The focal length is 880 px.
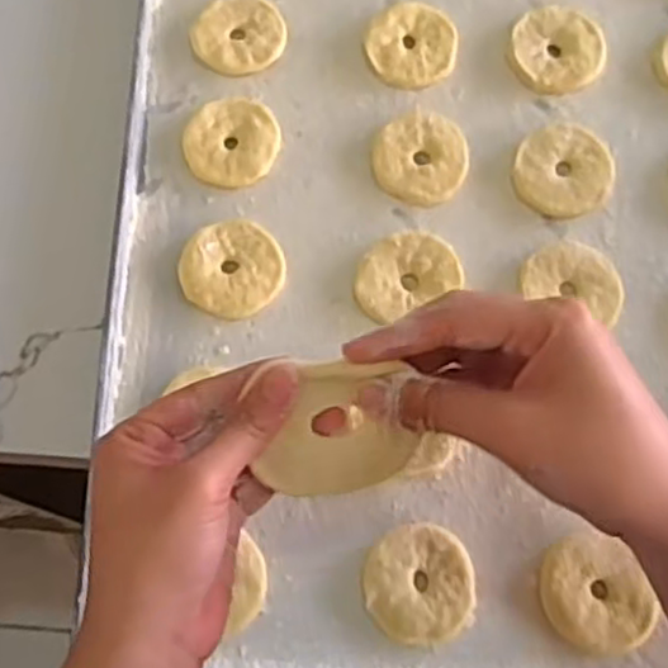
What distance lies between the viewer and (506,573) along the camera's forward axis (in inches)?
19.02

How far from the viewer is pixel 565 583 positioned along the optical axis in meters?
0.473

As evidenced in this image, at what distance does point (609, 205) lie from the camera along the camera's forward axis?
54.5cm

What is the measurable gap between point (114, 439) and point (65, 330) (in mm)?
176

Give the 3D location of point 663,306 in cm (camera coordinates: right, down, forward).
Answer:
(18.8, -1.7, 52.6)

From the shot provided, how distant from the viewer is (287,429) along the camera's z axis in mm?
361

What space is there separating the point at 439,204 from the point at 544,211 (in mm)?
62

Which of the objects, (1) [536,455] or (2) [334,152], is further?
(2) [334,152]

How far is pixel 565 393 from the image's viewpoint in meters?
0.323

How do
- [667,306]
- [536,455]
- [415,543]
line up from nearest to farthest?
[536,455], [415,543], [667,306]

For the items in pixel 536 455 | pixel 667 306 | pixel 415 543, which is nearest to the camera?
pixel 536 455

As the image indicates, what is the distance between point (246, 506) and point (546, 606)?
0.188 meters

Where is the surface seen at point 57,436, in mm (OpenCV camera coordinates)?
(-154, 57, 486)

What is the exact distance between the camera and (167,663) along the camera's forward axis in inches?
12.79

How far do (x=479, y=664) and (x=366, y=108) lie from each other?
1.074ft

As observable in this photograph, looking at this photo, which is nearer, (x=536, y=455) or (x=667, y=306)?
(x=536, y=455)

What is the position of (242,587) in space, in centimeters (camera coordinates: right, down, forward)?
(-4.8, 13.0, 46.3)

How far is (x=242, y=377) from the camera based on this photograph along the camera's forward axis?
360 millimetres

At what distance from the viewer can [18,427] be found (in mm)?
492

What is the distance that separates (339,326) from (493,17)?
233 mm

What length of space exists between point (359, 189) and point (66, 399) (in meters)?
0.214

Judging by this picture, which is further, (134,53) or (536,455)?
(134,53)

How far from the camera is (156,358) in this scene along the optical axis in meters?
0.504
